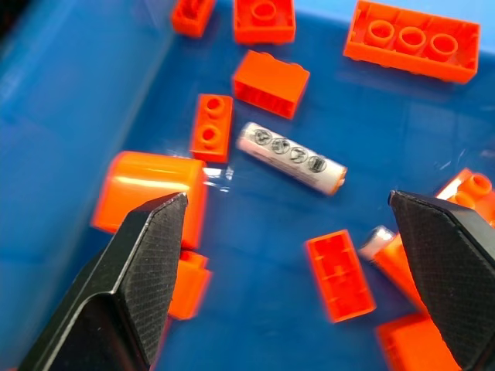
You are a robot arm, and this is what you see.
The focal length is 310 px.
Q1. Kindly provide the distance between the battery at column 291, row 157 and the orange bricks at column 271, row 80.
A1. 4.3 cm

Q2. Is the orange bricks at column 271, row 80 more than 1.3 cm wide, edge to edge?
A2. yep

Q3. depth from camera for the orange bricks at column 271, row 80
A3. 15.6 cm

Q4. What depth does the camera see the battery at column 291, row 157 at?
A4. 14.5 cm

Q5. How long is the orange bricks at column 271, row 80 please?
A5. 3.7 cm

